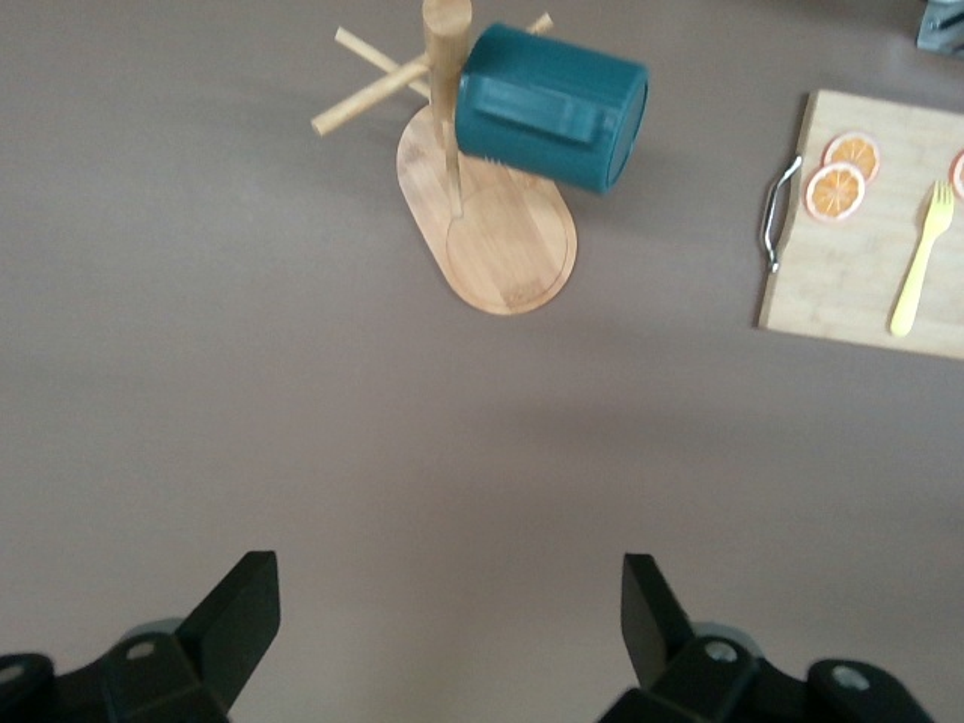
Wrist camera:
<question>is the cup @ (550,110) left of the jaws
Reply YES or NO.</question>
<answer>NO</answer>
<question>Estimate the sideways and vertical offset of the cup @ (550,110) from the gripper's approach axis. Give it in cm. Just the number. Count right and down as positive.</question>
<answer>(4.6, -19.1)</answer>
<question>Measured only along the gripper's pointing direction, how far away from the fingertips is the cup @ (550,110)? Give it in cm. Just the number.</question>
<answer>17.8</answer>
